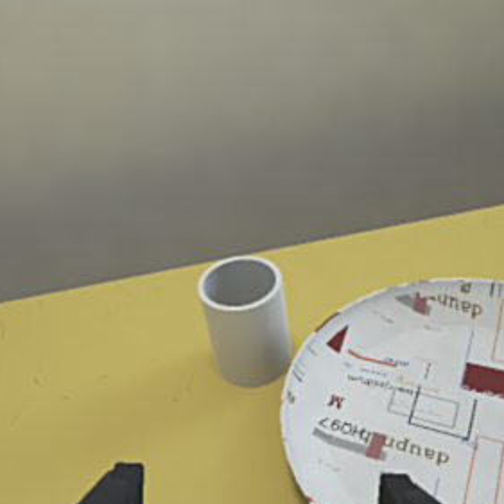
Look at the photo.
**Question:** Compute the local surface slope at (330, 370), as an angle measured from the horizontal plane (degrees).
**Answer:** 30 deg.

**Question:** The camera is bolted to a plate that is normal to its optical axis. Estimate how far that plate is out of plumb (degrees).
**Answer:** 36 deg.

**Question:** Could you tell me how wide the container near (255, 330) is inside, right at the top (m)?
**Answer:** 0.032 m.

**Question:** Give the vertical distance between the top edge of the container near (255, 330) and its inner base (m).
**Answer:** 0.039 m.

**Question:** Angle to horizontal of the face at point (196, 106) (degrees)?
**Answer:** 90 deg.

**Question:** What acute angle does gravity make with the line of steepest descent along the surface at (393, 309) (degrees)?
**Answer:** 51 deg.

